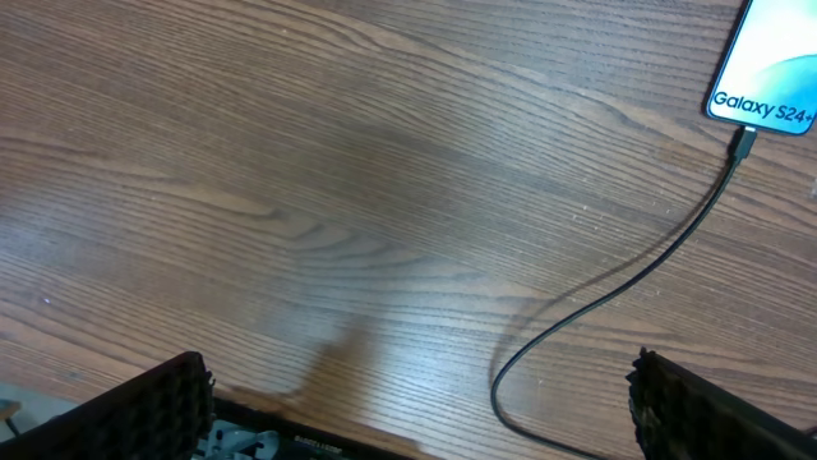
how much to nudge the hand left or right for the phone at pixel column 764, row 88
10.0 inches right
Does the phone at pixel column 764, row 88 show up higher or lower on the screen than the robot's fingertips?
higher
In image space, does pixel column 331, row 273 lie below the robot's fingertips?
no
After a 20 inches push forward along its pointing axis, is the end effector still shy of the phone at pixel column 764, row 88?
no
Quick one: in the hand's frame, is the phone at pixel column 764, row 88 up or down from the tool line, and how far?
1.3 inches up
